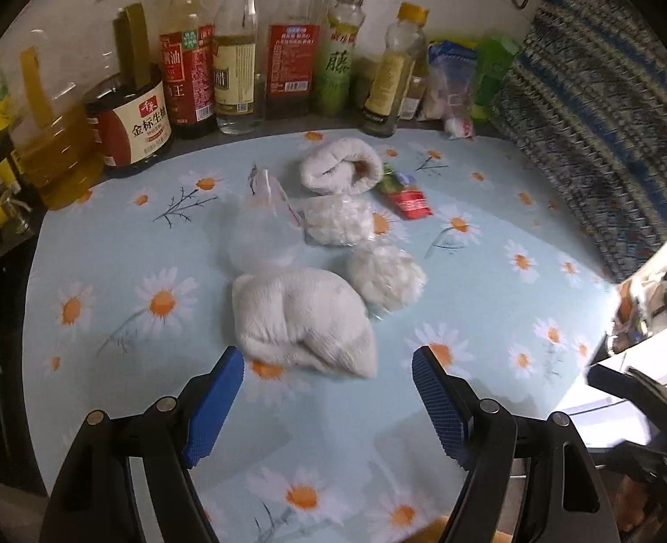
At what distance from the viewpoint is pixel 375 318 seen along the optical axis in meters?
0.21

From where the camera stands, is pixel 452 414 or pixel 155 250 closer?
pixel 452 414

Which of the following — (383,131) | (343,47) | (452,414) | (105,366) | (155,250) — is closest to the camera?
(452,414)

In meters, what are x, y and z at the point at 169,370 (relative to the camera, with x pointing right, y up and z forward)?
(-0.117, -0.070, 0.160)

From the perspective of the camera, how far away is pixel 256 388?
16.7cm

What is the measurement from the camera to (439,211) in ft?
0.94

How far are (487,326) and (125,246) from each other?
1.141ft

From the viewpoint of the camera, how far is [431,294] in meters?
0.23

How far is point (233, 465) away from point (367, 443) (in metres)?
0.09

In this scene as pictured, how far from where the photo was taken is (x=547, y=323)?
0.788 feet

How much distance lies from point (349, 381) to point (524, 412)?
0.586 feet

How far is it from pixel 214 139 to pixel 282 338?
274 mm

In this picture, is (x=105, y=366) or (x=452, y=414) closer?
(x=452, y=414)

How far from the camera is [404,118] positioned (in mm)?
388

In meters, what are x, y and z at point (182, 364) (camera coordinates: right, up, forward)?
(-0.107, -0.065, 0.164)

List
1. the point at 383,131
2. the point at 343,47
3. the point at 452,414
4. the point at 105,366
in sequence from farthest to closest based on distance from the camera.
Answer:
the point at 383,131
the point at 343,47
the point at 105,366
the point at 452,414

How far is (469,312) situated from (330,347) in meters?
0.14

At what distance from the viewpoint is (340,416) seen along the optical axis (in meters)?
0.17

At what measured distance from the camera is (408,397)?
18.1 cm

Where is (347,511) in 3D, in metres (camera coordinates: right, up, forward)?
(0.010, -0.162, 0.132)

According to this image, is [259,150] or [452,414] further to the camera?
[259,150]

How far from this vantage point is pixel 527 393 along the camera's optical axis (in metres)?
0.20

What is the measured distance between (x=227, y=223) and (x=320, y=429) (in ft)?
0.61
